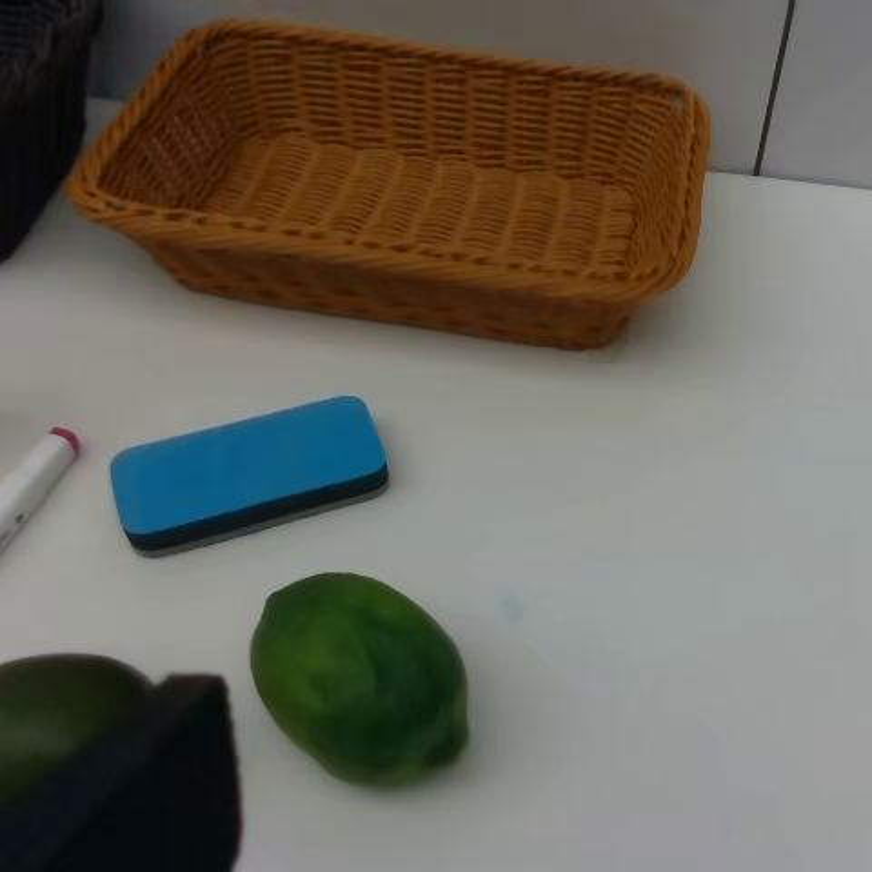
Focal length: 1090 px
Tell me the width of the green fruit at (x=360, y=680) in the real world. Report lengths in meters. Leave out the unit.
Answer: 0.059
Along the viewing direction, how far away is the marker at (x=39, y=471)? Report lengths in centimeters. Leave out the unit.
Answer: 46.7
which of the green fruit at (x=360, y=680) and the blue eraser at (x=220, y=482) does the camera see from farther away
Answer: blue eraser
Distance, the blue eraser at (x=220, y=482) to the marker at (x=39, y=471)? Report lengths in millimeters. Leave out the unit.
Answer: 80
